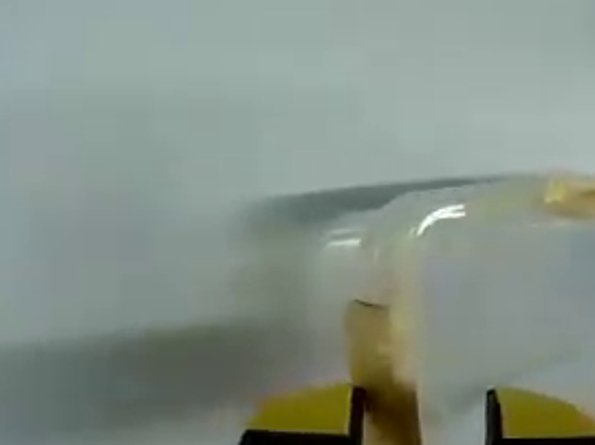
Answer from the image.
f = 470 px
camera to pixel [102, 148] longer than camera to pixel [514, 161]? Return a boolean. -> false
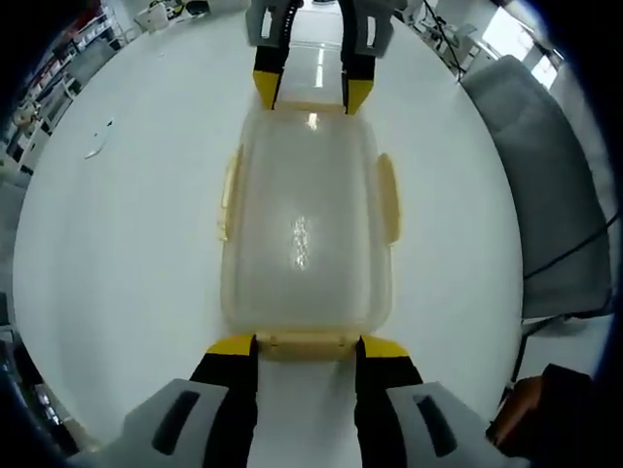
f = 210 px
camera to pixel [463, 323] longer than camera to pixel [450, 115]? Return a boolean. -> false
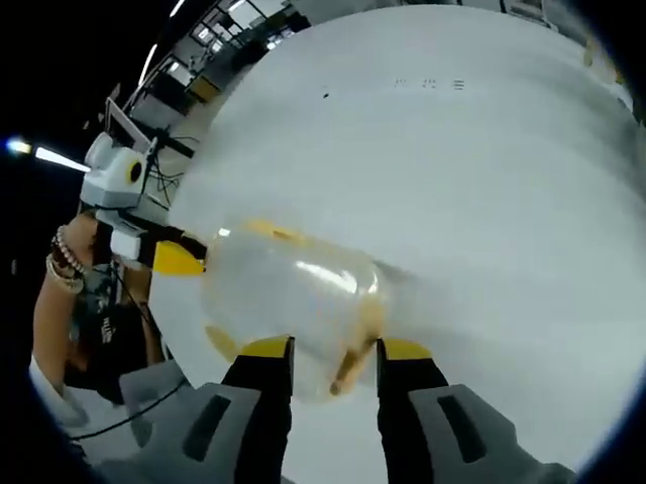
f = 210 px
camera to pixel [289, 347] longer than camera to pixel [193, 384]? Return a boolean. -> false
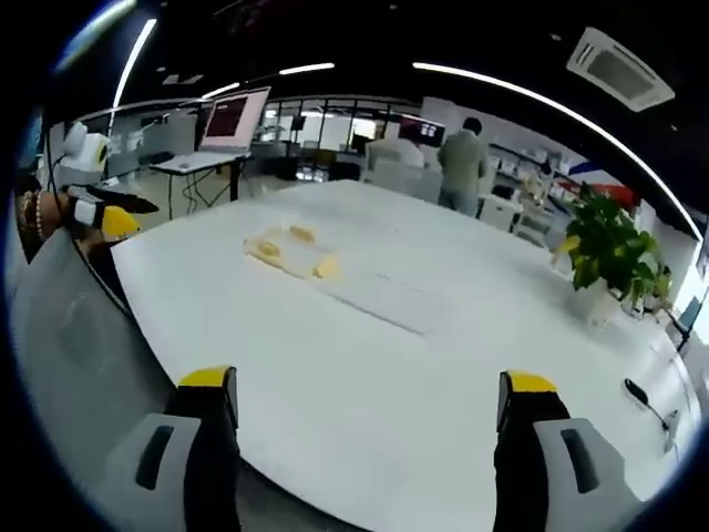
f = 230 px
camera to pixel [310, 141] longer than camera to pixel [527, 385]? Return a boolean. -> true
